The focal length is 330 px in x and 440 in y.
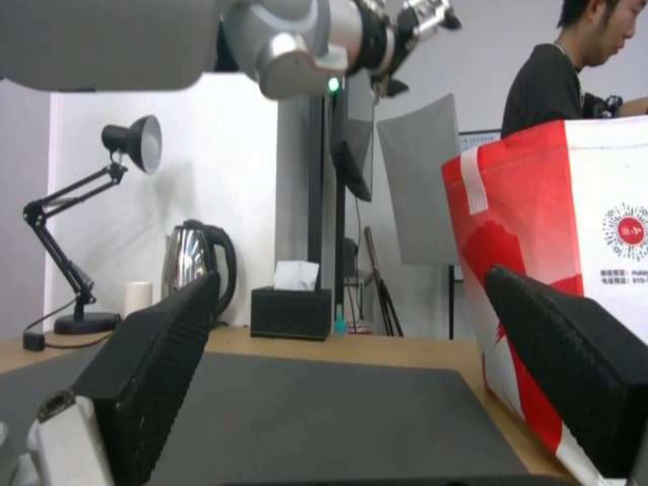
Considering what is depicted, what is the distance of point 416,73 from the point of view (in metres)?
3.23

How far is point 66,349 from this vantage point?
2.306 ft

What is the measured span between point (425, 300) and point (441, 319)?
190 millimetres

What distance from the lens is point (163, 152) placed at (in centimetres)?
106.7

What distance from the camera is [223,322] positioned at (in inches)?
39.43

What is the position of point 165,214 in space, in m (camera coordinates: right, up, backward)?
(-0.524, 0.070, -1.063)

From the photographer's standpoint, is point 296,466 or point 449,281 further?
point 449,281

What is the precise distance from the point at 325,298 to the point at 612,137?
24.62 inches

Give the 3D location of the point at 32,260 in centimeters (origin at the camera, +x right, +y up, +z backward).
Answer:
(-99.5, -4.1, -110.4)

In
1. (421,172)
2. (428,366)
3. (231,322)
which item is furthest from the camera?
(421,172)

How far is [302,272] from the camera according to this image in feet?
3.01

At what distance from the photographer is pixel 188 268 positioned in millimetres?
890

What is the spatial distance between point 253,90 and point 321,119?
0.23 metres

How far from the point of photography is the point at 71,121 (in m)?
1.14

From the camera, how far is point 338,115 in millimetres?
905

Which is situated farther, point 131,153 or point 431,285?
point 431,285

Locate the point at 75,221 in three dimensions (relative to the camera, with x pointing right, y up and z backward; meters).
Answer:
(-0.871, 0.058, -1.132)

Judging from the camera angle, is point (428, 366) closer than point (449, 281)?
Yes

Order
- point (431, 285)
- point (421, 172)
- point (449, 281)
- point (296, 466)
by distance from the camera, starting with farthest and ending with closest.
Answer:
point (431, 285) > point (449, 281) > point (421, 172) > point (296, 466)

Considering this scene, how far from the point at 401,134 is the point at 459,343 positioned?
3.659 ft

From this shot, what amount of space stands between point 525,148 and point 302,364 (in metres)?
0.48

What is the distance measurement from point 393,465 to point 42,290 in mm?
1324

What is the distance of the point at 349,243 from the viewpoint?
2.10 m
